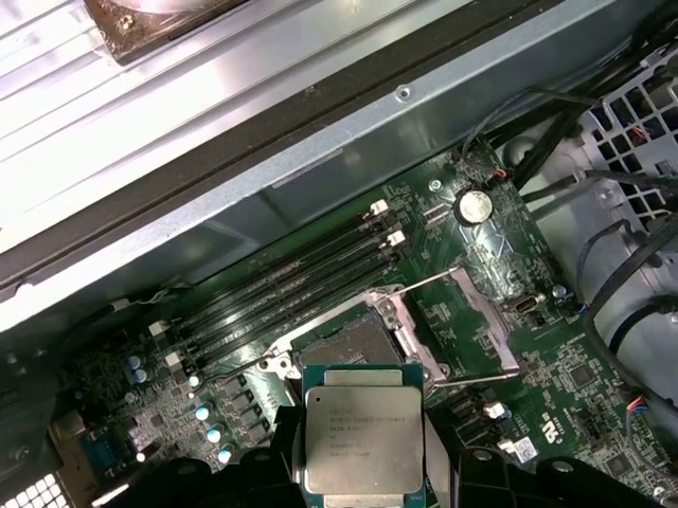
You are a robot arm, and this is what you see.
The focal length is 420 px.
Operator: Find the depth of the spot at pixel (4, 246). I need it in cm. Return JSON.
Robot: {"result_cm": 28.2}
Operator: Estimate depth: the spot at pixel (52, 381). I need it in cm. Return JSON.
Robot: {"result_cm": 21.3}
Operator: Estimate the distance that separates the spot at pixel (185, 167) and the spot at pixel (51, 327). I need it in cm. Return JSON.
Robot: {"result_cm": 12.5}
Operator: Given the spot at pixel (411, 119) and the spot at pixel (452, 389), return the one closer to the camera. Return JSON.
Robot: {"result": "spot at pixel (411, 119)"}
Operator: Please report the distance between the lens and the spot at pixel (51, 327). I need it in cm. Return JSON.
Robot: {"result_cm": 18.4}
Operator: the depth at the spot at pixel (366, 193) (cm)? Return JSON.
Robot: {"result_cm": 25.7}
Operator: Estimate depth: the spot at pixel (185, 167). I need it in cm. Return JSON.
Robot: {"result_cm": 11.2}
Operator: Distance, the spot at pixel (452, 389) to the spot at pixel (411, 119) (cm)? Return JSON.
Robot: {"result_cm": 18.2}
